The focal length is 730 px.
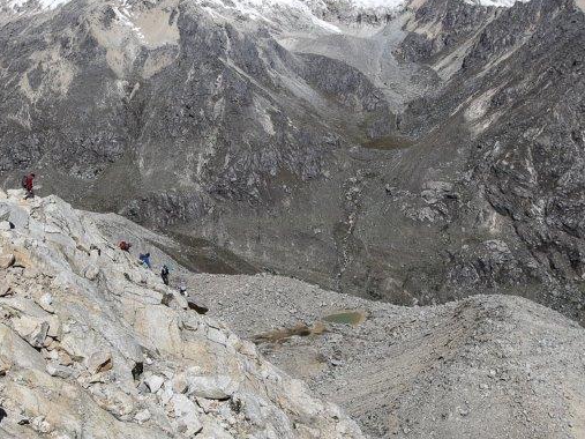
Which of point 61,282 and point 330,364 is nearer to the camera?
point 61,282

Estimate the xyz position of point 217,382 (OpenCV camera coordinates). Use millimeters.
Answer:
(-2196, 4665, 20978)

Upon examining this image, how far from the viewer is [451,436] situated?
4179 centimetres

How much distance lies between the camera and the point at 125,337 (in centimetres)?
2125

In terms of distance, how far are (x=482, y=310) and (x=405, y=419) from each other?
14.5 metres

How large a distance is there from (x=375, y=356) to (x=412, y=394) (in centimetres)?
874

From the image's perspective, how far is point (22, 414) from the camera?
47.7 feet

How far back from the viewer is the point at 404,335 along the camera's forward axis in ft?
187

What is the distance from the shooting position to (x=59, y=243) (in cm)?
2364

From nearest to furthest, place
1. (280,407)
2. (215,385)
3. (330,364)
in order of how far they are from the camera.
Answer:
1. (215,385)
2. (280,407)
3. (330,364)

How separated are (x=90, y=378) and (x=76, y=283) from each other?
16.2 ft

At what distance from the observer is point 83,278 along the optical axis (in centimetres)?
2314

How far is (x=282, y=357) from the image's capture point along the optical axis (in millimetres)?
55720

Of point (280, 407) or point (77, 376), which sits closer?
point (77, 376)

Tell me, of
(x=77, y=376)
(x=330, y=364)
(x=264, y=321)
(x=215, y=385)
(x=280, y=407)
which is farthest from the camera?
(x=264, y=321)

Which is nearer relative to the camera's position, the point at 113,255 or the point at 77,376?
the point at 77,376

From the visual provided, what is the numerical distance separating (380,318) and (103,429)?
48.2m

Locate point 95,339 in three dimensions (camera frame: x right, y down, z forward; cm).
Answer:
(-520, 312, 1894)

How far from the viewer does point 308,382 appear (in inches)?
2034

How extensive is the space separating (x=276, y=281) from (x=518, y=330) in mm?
32326

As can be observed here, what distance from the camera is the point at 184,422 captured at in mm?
18724

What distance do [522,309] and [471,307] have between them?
12.1ft

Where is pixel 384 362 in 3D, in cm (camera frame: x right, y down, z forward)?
(651, 1019, 5318)
